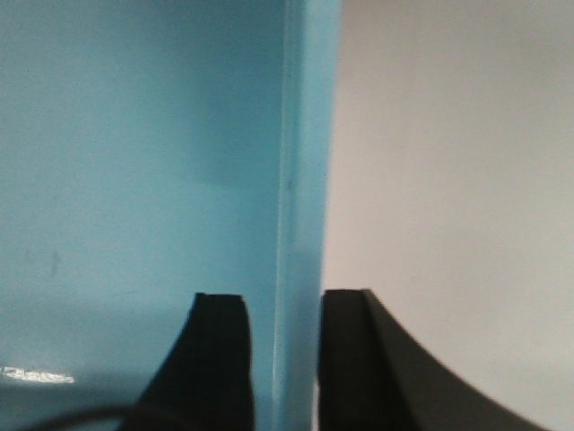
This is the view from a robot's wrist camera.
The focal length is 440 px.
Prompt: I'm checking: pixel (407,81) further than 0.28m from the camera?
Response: no

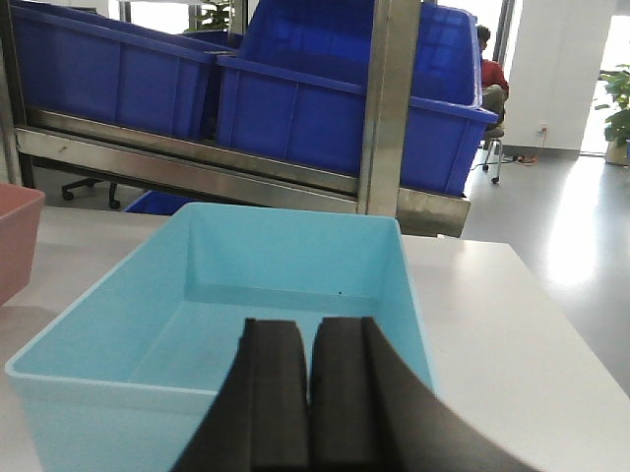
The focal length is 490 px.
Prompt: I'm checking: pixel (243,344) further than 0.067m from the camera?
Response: yes

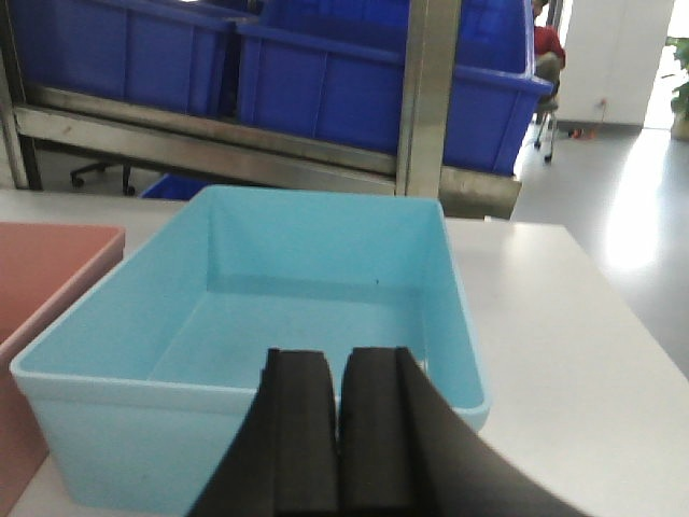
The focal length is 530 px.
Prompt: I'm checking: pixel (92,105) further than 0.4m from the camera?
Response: yes

